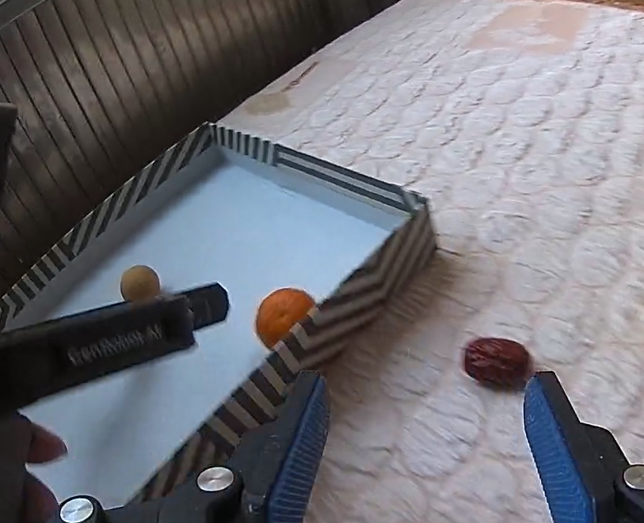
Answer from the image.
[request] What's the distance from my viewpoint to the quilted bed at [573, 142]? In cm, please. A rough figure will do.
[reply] Roughly 28 centimeters.
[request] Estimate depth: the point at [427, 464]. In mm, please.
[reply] It's roughly 178 millimeters from the lens.
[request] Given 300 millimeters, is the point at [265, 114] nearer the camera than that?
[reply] no
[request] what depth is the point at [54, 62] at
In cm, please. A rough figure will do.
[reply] It's roughly 42 centimeters from the lens.
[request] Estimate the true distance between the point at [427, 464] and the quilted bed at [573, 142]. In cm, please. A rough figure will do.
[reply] Somewhere around 23 centimeters.
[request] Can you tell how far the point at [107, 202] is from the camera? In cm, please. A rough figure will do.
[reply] Estimated at 34 centimeters.
